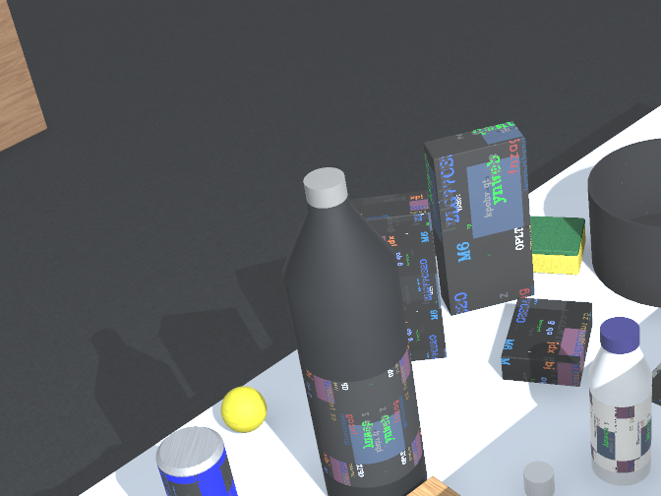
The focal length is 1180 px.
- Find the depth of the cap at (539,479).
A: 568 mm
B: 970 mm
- B
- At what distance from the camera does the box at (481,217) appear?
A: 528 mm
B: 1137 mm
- B
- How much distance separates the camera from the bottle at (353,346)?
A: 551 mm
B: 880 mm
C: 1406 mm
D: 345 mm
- B
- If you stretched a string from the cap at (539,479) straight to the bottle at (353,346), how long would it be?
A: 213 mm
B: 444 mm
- A
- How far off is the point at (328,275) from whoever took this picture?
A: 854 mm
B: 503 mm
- A
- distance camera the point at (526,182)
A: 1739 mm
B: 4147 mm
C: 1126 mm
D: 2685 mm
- C
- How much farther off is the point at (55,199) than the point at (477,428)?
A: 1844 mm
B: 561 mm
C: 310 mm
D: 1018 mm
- A
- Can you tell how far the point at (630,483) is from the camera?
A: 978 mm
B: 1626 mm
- A
